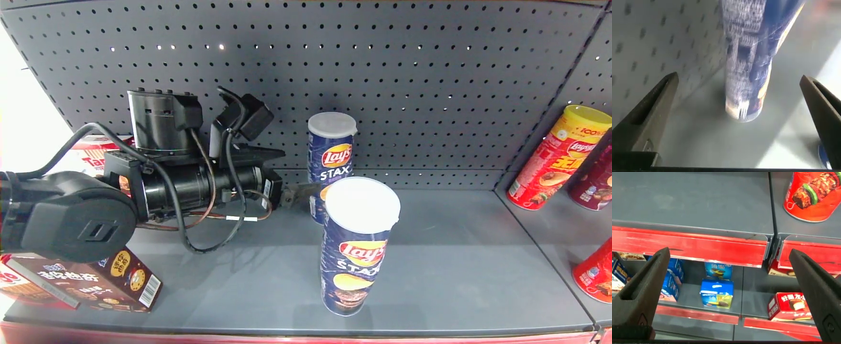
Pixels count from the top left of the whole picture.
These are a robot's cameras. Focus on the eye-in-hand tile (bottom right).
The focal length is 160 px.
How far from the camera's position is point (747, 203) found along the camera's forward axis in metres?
0.23

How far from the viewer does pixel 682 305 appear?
19.69 inches

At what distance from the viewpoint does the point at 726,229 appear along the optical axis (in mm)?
204

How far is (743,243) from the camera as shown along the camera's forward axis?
202 millimetres

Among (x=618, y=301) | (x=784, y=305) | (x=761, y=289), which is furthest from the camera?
(x=761, y=289)

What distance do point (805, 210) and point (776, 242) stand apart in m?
0.05

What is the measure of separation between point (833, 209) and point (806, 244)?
0.05m

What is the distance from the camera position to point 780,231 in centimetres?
20.5

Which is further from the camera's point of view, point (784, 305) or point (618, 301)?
point (784, 305)

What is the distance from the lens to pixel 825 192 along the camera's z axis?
17.8cm

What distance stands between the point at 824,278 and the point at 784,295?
15.25 inches

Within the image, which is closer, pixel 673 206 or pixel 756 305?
pixel 673 206

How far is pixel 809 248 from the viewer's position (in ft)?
0.66

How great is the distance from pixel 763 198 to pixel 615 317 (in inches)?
9.24

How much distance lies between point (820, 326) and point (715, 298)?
1.263 feet

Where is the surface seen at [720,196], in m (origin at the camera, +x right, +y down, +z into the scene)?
(-0.009, -0.095, 0.240)

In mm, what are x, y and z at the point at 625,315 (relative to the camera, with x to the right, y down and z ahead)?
(-44, 25, 66)

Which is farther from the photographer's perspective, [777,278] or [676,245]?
[777,278]

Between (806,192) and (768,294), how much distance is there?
420 mm

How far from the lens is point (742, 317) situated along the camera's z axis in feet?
1.68

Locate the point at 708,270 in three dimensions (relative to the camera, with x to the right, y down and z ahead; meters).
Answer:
(-0.061, 0.043, 0.526)

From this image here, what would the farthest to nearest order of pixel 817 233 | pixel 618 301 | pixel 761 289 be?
pixel 761 289 → pixel 817 233 → pixel 618 301

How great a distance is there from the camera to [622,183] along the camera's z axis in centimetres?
25.6
